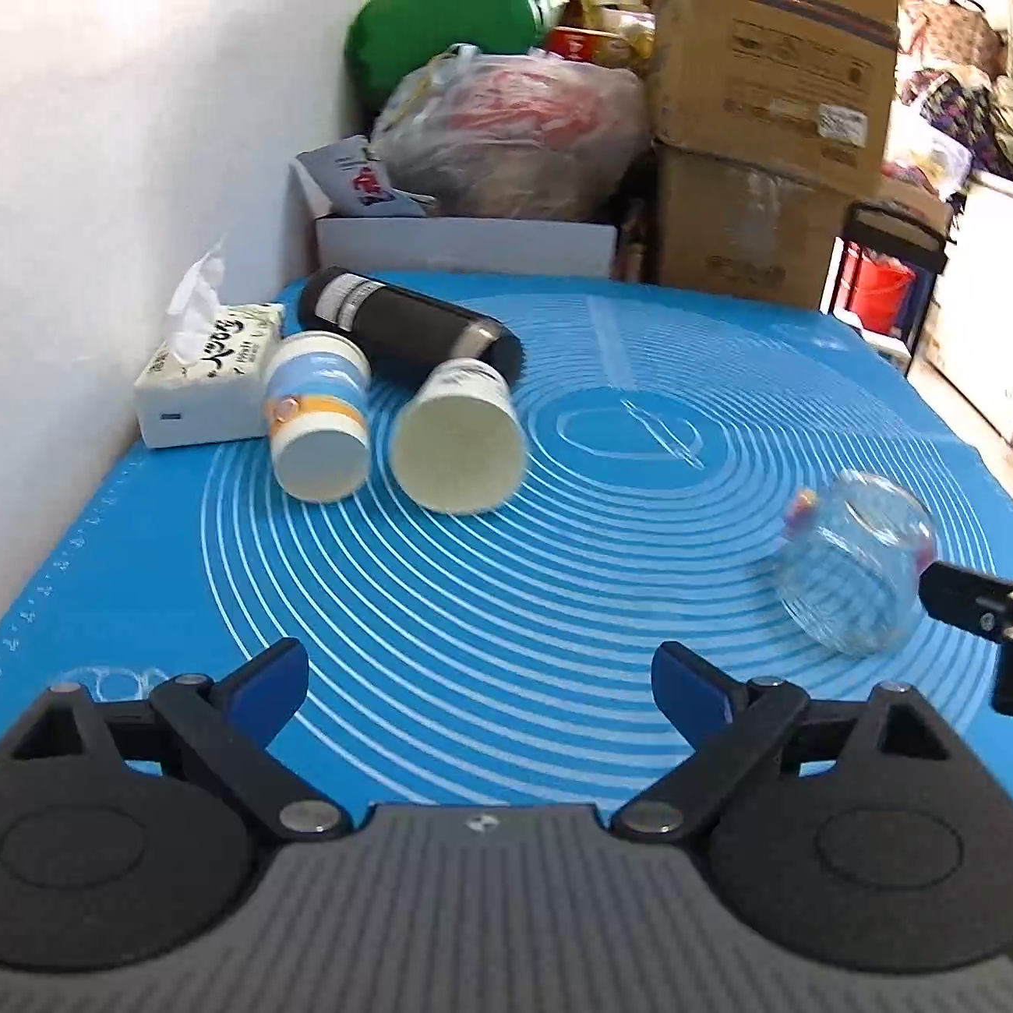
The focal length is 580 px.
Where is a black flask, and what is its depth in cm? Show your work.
Pixel: (406, 332)
Endpoints: (394, 382), (423, 294)
Apparent size = √((423 - 394)² + (382 - 294)²) = 93 px
True size ≈ 6.6 cm
Distance from the camera = focal length · true size / apparent size = 580 · 6.6 / 93 = 41.2 cm
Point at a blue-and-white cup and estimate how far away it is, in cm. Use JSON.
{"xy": [316, 429], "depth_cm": 28.0}
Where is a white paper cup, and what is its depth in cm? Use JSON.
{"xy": [457, 437], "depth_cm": 28.4}
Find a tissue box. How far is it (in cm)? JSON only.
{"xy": [207, 382], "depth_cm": 32.9}
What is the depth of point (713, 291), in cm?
68.2
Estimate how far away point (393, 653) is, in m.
0.237
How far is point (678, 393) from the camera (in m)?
0.422
